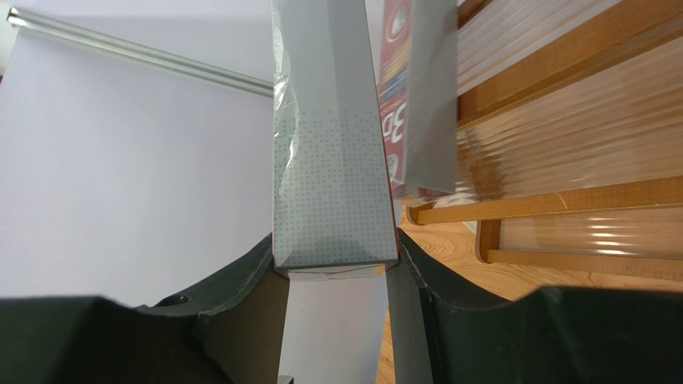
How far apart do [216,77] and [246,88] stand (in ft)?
0.238

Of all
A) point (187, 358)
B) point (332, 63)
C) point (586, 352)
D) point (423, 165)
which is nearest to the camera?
point (586, 352)

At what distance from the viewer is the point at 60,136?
2.385 feet

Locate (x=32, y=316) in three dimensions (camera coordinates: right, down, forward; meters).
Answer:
(-0.029, 0.012, 0.033)

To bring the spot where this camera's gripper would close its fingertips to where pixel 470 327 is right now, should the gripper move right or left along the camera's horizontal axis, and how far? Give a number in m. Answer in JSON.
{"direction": "right", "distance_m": 0.020}

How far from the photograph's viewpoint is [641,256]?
370 millimetres

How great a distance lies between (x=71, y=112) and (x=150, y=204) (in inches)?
9.98

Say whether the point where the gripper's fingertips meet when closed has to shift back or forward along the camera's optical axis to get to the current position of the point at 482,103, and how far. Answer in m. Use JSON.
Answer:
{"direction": "forward", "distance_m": 0.070}

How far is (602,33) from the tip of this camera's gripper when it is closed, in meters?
0.146

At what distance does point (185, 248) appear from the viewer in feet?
2.629

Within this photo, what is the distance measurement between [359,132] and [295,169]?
27mm

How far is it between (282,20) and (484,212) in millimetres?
328

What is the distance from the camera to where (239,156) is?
845mm

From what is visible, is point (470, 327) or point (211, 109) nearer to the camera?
point (470, 327)

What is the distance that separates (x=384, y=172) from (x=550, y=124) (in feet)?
1.665

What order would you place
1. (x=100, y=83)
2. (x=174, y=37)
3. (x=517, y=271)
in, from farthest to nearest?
(x=100, y=83), (x=174, y=37), (x=517, y=271)

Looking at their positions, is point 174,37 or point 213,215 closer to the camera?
point 174,37

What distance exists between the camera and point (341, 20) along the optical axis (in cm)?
14.2

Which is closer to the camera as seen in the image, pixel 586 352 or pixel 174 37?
pixel 586 352

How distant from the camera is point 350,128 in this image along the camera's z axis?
12.4 cm

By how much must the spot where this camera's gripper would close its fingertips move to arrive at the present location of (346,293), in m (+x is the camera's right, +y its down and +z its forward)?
(0.026, 0.256, 0.769)

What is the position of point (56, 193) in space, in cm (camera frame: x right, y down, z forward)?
(-59.5, 0.5, 72.3)

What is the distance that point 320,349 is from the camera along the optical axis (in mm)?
894

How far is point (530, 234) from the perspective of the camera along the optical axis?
0.511 m

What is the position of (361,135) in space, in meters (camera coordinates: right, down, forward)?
(0.009, -0.020, 0.123)

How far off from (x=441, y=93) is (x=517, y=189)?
0.392 meters

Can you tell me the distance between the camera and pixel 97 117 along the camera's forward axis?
75.0cm
